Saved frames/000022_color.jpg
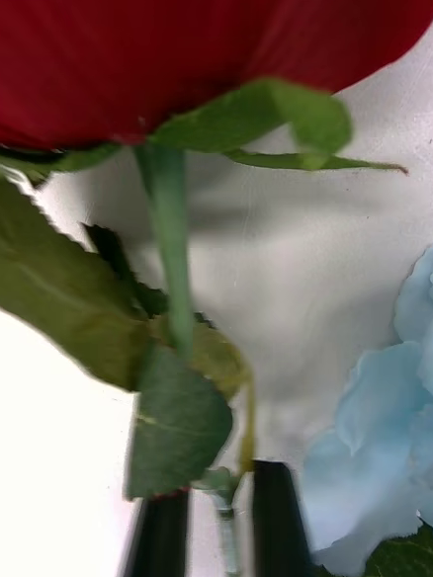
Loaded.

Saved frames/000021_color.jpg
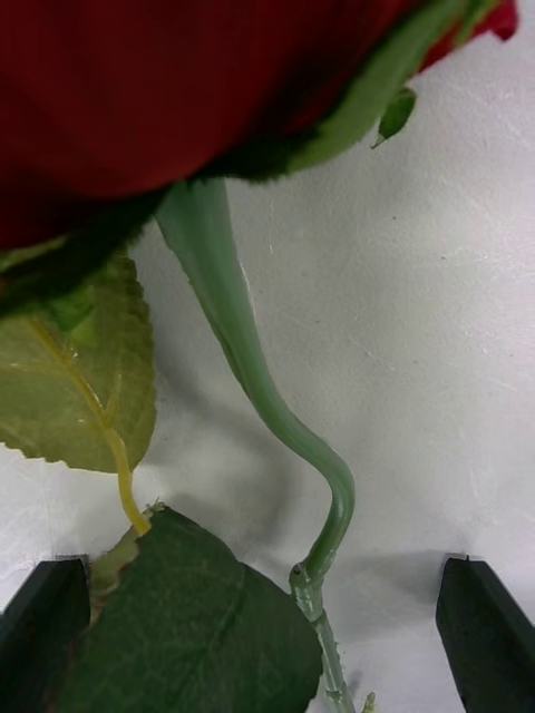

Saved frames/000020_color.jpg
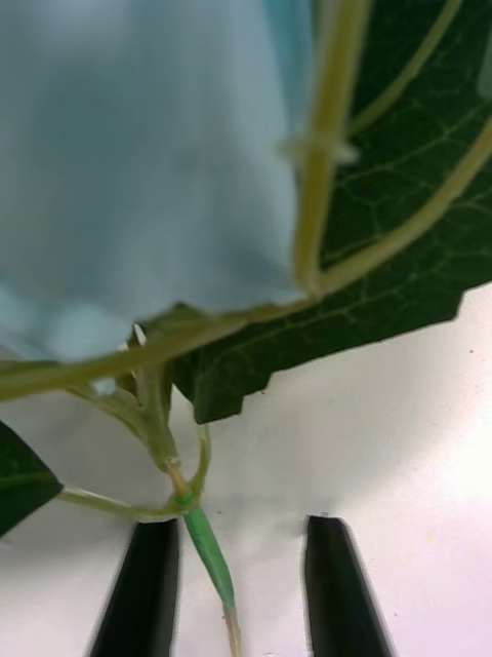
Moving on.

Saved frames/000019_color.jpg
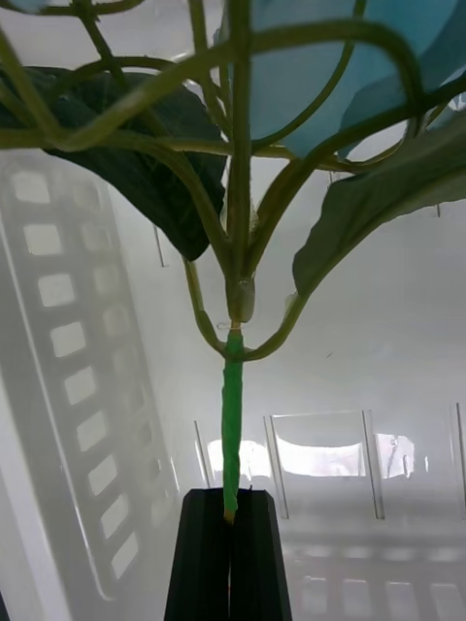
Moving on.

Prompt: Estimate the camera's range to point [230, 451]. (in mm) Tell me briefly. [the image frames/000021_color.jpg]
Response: 90mm, roughly.

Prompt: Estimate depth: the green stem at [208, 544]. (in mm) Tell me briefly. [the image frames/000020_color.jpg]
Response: Approximately 103mm.

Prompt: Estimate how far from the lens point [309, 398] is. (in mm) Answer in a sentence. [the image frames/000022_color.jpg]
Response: The camera is 110mm from point [309, 398].

